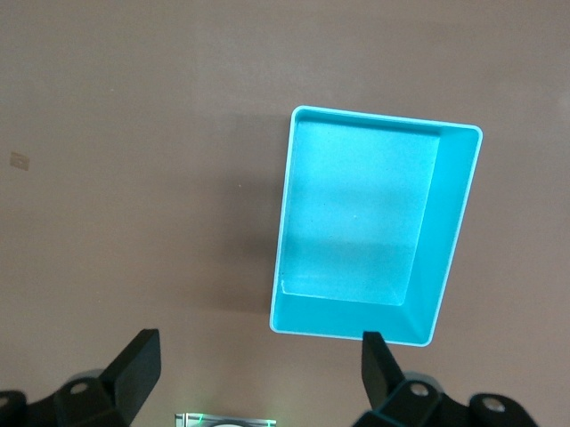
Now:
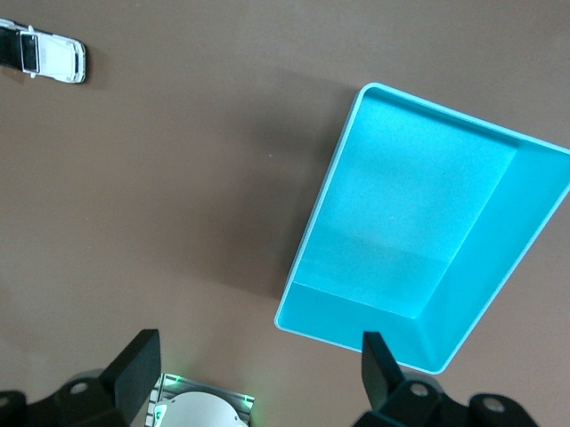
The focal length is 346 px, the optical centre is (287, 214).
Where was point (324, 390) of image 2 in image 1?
[339, 396]
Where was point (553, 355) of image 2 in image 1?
[535, 313]
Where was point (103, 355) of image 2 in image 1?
hidden
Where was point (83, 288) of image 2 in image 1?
[98, 342]
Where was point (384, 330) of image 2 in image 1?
[376, 321]
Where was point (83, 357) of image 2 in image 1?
hidden
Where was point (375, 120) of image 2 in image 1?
[314, 138]
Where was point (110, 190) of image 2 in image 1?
[110, 244]
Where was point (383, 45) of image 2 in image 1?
[308, 79]
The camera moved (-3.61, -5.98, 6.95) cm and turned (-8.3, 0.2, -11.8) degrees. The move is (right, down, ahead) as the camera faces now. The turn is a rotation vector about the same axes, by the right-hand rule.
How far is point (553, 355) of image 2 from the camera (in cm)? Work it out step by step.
In image 1: (535, 313)
Lens distortion: small
Without the rotation = (535, 313) rotated by (8.3, -0.2, 11.8) degrees = (504, 307)
Disparity in x = 504 - 553 = -49 px
Pixels from centre = 504 - 287 = 217 px
Depth = (focal length * move right - pixels from centre * move ahead) / disparity = (346 * (-3.61) - 217 * 6.95) / (-49) = (-1249.06 - 1508.15) / (-49) = -2757.21 / (-49) = 56.3 cm
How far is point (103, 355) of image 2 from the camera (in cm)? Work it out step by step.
In image 1: hidden, so can't triangulate
Estimated depth: about 63.9 cm
